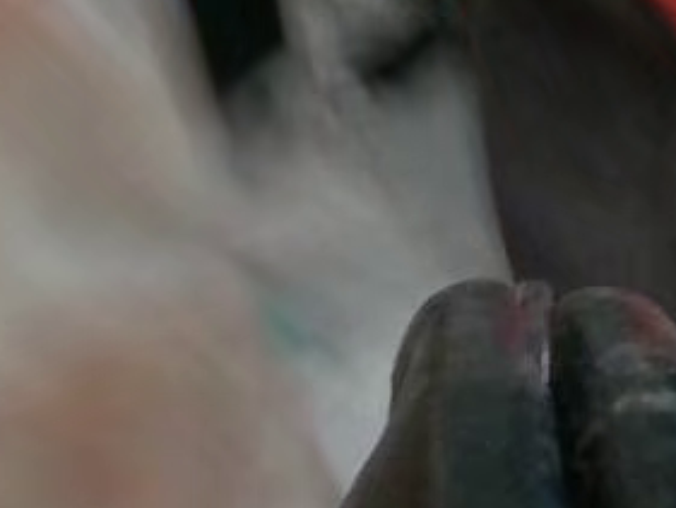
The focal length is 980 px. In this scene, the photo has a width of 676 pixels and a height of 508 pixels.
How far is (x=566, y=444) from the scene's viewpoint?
6.7cm

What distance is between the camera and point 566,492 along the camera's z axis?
64 mm

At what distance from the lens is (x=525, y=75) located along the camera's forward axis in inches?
31.85

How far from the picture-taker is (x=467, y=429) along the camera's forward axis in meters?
0.07
